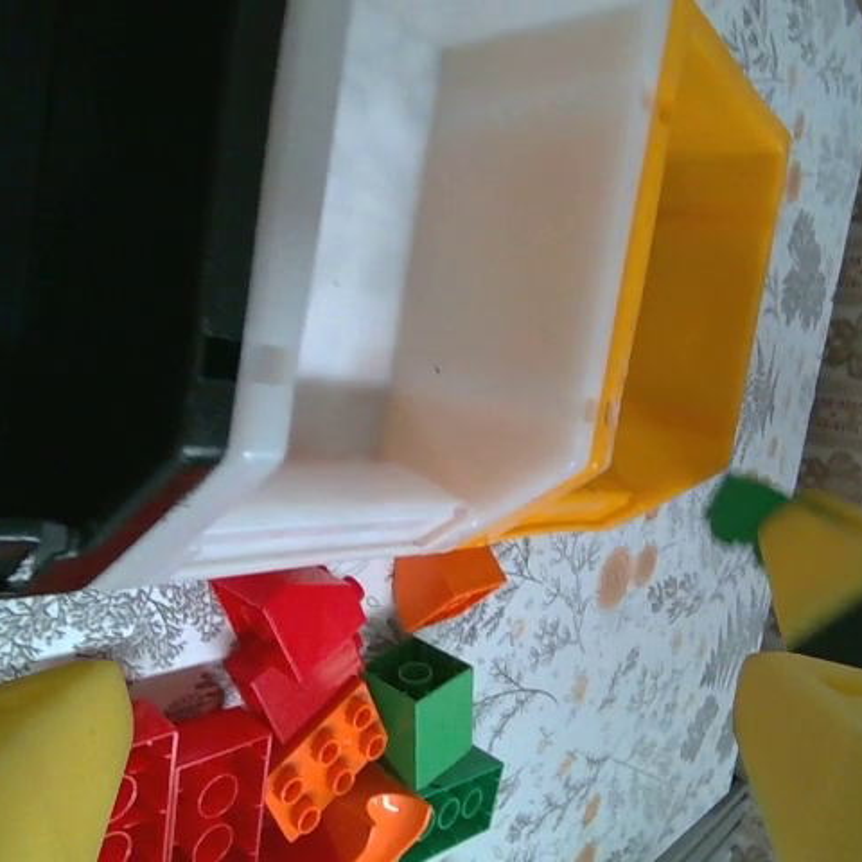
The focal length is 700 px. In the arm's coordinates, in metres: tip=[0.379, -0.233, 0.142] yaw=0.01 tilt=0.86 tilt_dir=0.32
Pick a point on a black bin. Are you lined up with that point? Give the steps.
Black bin: at (18, 270)
Going straight down, the gripper lands at: (167, 553)
Offset right in the picture ≈ -0.005 m
Offset up in the picture ≈ 0.057 m
Picture right, in the arm's axes = (cos(yaw), sin(yaw)) = (cos(0.01), sin(0.01)) = (1.000, 0.010)
Picture up, in the arm's axes = (-sin(yaw), cos(yaw)) = (-0.010, 1.000)
Move = offset right × picture right + offset up × picture up = -0.005 × (1.000, 0.010) + 0.057 × (-0.010, 1.000) = (-0.006, 0.057) m
New position = tip + move = (0.379, -0.233) + (-0.006, 0.057) = (0.373, -0.176) m
Length of the move = √((-0.006)² + 0.057²) = 0.057 m
Lined up (within 0.02 m)? 0.057 ≥ 0.02, so no
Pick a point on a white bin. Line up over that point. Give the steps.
White bin: at (449, 270)
Going straight down, the gripper lands at: (167, 553)
Offset right in the picture ≈ 0.123 m
Offset up in the picture ≈ 0.056 m
Picture right, in the arm's axes = (cos(yaw), sin(yaw)) = (cos(0.01), sin(0.01)) = (1.000, 0.010)
Picture up, in the arm's axes = (-sin(yaw), cos(yaw)) = (-0.010, 1.000)
Move = offset right × picture right + offset up × picture up = 0.123 × (1.000, 0.010) + 0.056 × (-0.010, 1.000) = (0.122, 0.057) m
New position = tip + move = (0.379, -0.233) + (0.122, 0.057) = (0.501, -0.176) m
Length of the move = √(0.122² + 0.057²) = 0.135 m
Lined up before moving (within 0.02 m)? 0.135 ≥ 0.02, so no
